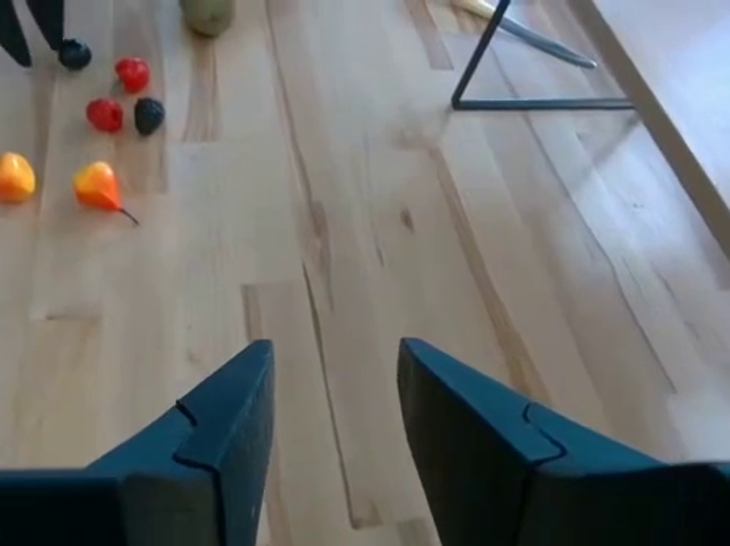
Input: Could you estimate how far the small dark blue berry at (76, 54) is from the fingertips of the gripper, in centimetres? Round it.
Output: about 41cm
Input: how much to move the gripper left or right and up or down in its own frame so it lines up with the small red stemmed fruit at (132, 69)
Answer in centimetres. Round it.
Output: 14cm left, 7cm up
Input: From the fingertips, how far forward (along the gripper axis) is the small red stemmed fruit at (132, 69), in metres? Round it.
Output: about 0.34m
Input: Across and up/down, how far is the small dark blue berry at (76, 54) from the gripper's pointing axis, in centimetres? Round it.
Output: 19cm left, 8cm up
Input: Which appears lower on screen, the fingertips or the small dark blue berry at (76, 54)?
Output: the fingertips
